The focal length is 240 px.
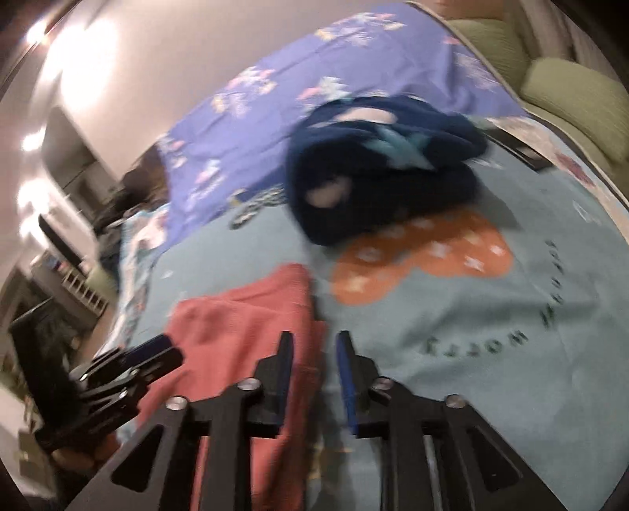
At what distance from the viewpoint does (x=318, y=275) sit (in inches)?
8.30

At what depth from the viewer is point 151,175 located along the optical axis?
3.477 feet

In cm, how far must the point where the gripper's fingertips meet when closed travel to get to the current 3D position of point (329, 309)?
5.4

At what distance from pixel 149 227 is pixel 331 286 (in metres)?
1.22

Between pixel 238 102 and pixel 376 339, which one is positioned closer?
pixel 376 339

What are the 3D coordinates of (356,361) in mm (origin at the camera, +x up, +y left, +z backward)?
(-35, -16, -93)

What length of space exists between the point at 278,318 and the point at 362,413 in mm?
103

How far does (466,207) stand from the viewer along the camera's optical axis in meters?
0.18

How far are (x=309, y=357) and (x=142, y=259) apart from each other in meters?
1.13

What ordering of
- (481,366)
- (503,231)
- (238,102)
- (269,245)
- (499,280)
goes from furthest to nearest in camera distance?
(238,102)
(269,245)
(503,231)
(499,280)
(481,366)

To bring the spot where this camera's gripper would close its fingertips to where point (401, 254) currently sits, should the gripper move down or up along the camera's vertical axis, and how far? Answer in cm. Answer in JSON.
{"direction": "up", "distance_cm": 5.4}

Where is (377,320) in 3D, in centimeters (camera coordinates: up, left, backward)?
(-3.0, -4.1, -15.7)

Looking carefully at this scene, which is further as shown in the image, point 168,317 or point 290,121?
point 290,121

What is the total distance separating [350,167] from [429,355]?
0.16 metres

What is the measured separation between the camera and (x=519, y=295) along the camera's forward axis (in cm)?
11.5

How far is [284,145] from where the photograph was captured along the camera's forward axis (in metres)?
0.65

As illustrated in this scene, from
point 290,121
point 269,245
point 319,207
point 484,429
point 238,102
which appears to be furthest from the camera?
point 238,102

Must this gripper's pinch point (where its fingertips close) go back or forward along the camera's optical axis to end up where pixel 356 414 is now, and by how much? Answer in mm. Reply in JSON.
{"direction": "back", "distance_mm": 61}

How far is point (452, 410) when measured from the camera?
2.39 inches

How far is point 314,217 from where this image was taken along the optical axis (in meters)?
0.21

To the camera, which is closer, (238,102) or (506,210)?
(506,210)

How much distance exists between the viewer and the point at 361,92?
1.994 feet

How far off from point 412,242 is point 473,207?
74 millimetres

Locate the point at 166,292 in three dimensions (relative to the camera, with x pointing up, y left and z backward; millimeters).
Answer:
(-30, 274, -379)

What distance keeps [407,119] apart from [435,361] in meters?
0.20

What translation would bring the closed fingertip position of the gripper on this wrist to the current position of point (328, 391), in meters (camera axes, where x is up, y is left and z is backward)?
(-0.036, -0.006, -0.011)

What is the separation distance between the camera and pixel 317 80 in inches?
26.59
